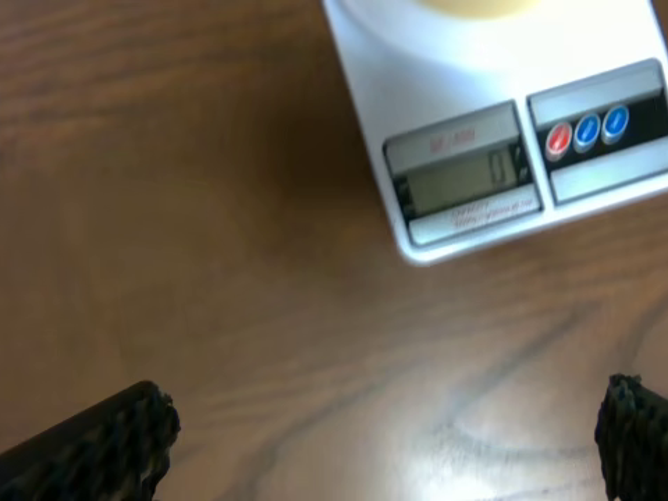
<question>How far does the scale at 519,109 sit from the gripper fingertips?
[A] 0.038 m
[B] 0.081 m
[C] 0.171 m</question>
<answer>[C]</answer>
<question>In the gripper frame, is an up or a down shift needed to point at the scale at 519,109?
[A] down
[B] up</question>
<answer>[B]</answer>
